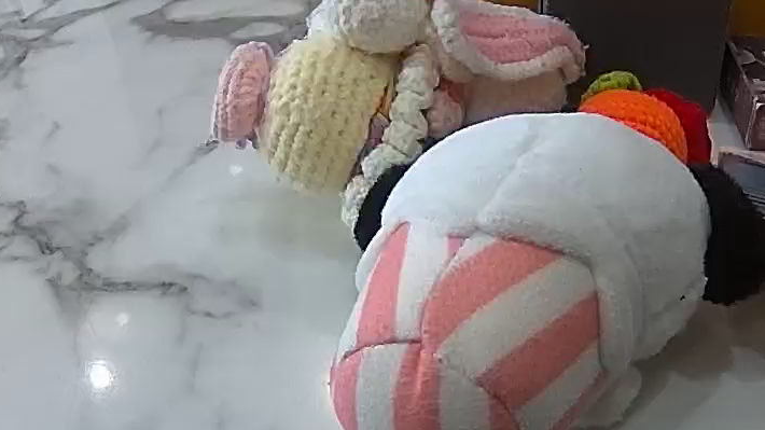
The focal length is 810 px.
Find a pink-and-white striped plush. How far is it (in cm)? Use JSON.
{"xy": [510, 296], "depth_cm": 15.5}
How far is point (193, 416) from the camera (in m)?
0.211
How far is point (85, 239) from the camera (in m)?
0.267
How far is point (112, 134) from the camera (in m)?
0.316
